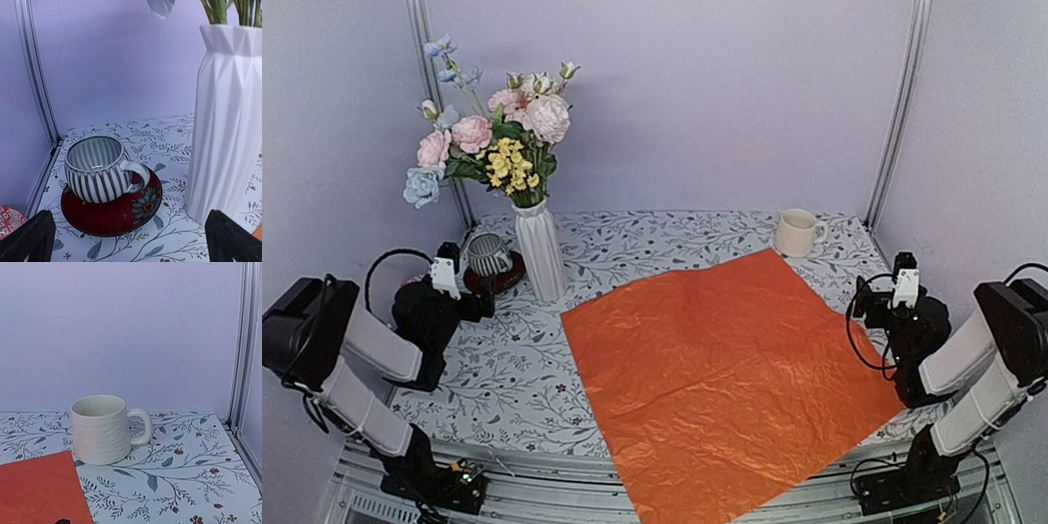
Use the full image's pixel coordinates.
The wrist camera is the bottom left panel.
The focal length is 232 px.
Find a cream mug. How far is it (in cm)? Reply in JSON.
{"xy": [101, 428], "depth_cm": 32.5}
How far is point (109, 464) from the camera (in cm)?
35.5
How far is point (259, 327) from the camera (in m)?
0.429
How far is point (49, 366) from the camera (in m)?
0.475
